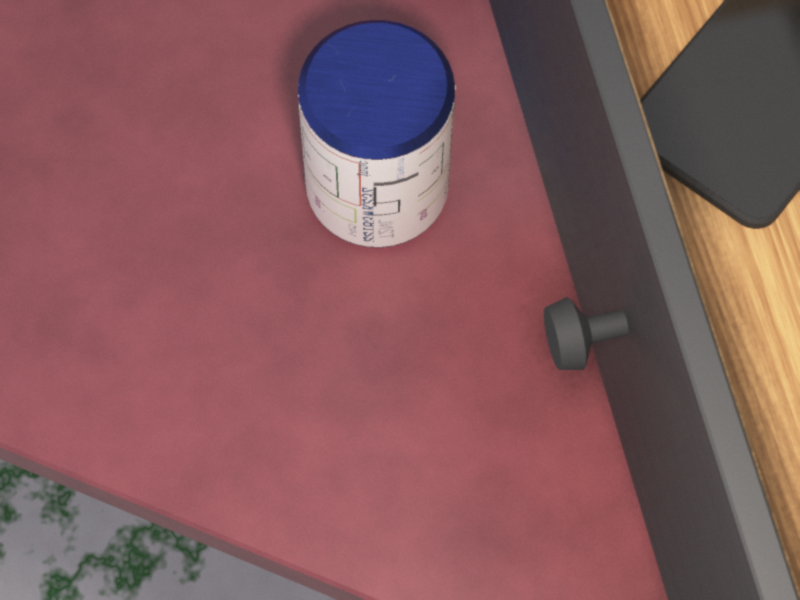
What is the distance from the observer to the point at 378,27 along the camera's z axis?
0.916m

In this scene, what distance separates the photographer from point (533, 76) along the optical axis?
31.26 inches

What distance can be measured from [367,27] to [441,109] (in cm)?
5.6

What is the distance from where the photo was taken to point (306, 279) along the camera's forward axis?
987 mm

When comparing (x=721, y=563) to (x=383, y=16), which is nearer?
(x=721, y=563)

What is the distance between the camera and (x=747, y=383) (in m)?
0.790

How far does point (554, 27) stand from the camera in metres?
0.732

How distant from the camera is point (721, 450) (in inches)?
24.79

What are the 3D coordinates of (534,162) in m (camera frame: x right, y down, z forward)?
(0.070, -0.072, 1.013)

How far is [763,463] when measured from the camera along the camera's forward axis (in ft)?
2.550

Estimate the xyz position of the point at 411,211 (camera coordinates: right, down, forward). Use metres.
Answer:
(0.006, -0.044, 0.958)

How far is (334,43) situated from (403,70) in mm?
36

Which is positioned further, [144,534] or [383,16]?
[144,534]

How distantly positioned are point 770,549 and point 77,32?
56.0cm

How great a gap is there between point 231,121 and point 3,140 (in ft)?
0.393

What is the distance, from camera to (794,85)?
0.833 m

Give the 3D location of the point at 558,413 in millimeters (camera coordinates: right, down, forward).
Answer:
(79, 56, 960)

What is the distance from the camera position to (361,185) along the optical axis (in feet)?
3.026

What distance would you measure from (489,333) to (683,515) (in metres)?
0.292

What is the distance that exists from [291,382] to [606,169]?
1.021 feet

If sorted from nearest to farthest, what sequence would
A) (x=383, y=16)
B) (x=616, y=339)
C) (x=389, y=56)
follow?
(x=616, y=339)
(x=389, y=56)
(x=383, y=16)

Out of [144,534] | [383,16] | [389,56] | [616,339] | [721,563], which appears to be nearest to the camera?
[721,563]

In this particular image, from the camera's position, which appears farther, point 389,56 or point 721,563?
point 389,56
